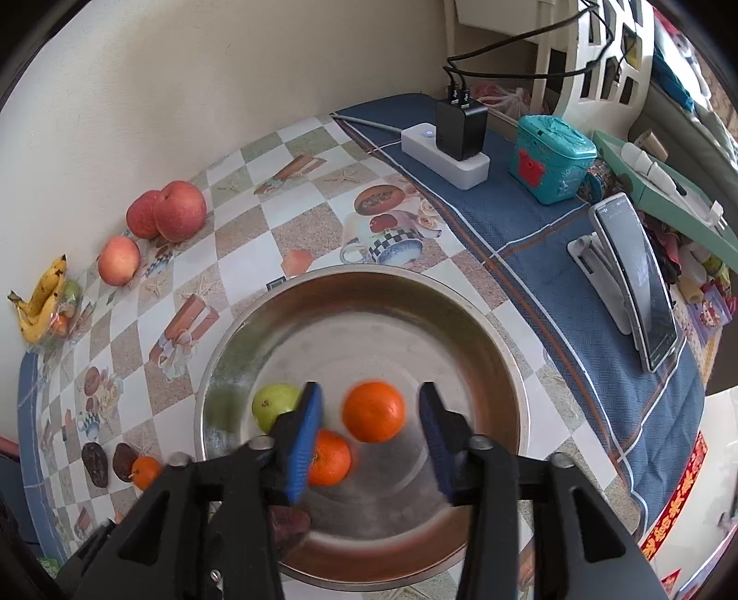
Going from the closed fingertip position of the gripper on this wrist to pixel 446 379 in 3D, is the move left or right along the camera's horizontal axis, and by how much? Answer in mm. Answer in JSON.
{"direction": "right", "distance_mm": 54}

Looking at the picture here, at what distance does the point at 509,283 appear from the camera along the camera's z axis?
211 mm

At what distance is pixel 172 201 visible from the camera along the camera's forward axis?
0.252m

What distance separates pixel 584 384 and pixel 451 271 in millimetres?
146

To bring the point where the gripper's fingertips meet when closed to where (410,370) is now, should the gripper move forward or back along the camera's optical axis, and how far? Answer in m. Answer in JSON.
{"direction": "forward", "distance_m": 0.069}

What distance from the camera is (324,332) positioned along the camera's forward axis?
21.7 cm

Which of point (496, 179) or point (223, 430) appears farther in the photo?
point (496, 179)

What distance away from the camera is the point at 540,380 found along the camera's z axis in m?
0.179

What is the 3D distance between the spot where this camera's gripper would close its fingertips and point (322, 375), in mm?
85

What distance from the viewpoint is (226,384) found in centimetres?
19.2

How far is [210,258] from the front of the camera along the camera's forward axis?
264mm

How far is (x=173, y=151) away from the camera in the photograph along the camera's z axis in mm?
310

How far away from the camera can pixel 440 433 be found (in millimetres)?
78

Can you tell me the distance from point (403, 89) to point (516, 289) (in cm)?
44.3

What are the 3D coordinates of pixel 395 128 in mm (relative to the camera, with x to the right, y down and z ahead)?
(37, -257, 323)

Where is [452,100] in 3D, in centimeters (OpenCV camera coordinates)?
(8.1, -20.8, 20.4)

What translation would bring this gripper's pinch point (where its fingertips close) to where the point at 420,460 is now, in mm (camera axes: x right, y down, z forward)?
(34, 60, 42)

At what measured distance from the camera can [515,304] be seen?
0.668 feet

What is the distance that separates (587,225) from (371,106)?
1.248ft

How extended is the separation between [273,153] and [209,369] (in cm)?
31.3

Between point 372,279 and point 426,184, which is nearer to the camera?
point 372,279

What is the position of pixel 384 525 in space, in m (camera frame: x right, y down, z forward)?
(0.011, 0.141, 0.154)

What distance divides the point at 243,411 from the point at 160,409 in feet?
0.347

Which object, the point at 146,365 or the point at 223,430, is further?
the point at 146,365

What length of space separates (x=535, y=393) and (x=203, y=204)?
0.395m
